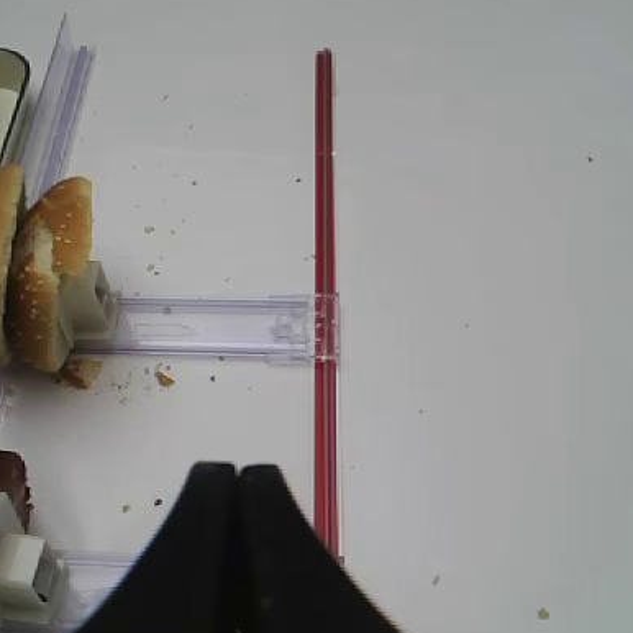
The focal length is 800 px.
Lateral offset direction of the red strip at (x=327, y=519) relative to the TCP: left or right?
Right.
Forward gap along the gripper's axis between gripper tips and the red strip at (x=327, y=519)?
175 millimeters.
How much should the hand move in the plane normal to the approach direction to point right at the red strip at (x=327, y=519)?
Right: 39 millimeters and down: 140 millimeters.
